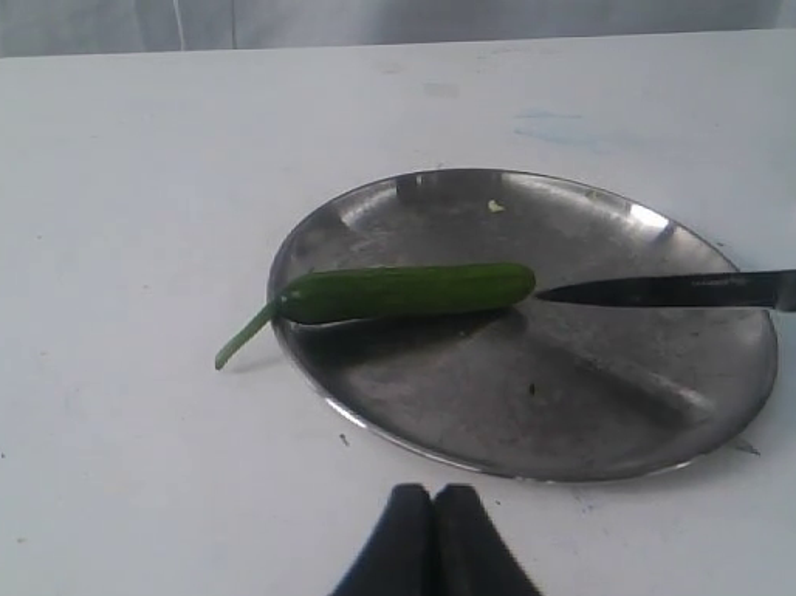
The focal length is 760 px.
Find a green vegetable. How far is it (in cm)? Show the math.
Position in the image: (324, 298)
Edge pixels: (246, 325), (521, 265)
Span in pixels = sqrt((521 - 246)**2 + (325 - 265)**2) = 281 px
Actual span ~ 13.5 cm
Distance = focal length * actual span / span in pixels = 760 * 13.5 / 281 = 36.5 cm
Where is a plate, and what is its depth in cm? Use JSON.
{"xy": [538, 390], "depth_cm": 33.6}
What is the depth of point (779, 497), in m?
0.303
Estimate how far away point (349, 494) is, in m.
0.286
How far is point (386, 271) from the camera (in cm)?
35.4
